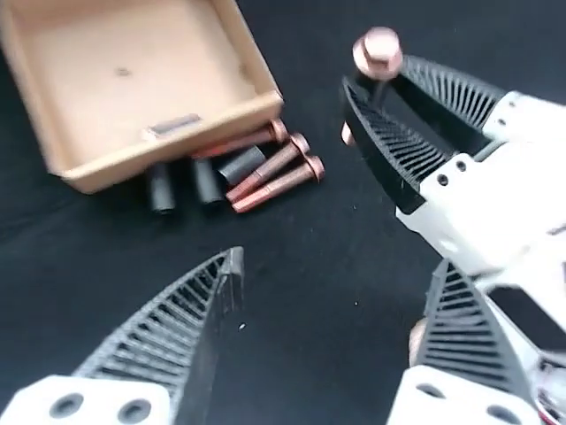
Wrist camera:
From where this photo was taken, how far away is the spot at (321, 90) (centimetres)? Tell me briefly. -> The spot at (321, 90) is at a depth of 34.8 centimeters.
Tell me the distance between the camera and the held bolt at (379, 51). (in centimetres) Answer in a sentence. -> The held bolt at (379, 51) is at a depth of 16.8 centimeters.
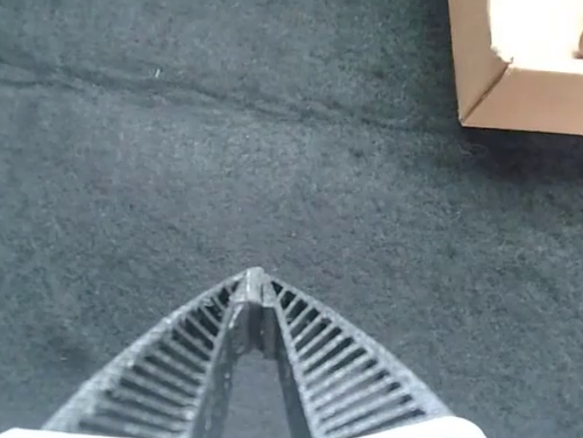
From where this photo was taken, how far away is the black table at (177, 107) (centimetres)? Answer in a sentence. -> The black table at (177, 107) is at a depth of 18.5 centimeters.
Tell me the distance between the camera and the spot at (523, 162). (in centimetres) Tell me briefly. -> The spot at (523, 162) is at a depth of 19.4 centimeters.
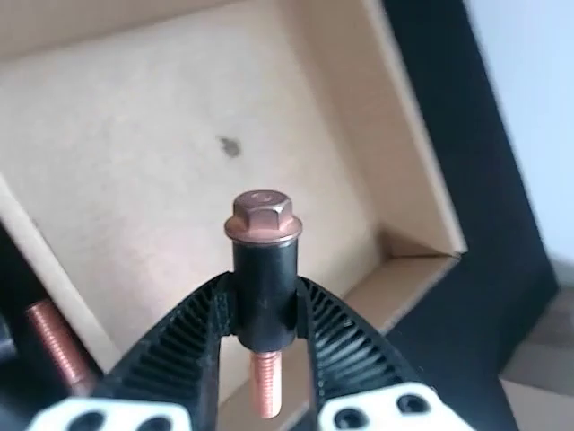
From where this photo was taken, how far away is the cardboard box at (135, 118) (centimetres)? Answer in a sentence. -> The cardboard box at (135, 118) is at a depth of 18.8 centimeters.
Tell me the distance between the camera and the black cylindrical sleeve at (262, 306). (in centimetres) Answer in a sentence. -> The black cylindrical sleeve at (262, 306) is at a depth of 11.5 centimeters.
